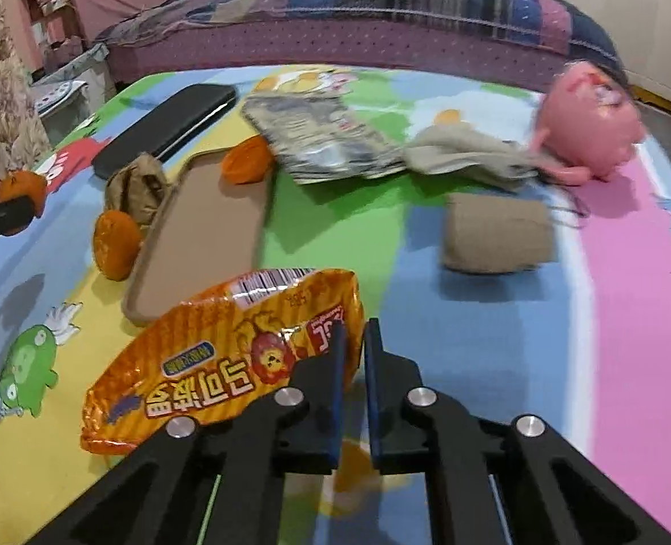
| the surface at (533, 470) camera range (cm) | 5.1 |
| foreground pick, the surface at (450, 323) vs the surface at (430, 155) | surface at (450, 323) |
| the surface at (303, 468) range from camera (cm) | 6.9 |
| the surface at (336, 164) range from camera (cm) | 21.0 |
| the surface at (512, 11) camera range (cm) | 64.4 |
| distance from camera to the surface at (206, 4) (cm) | 101.1 |
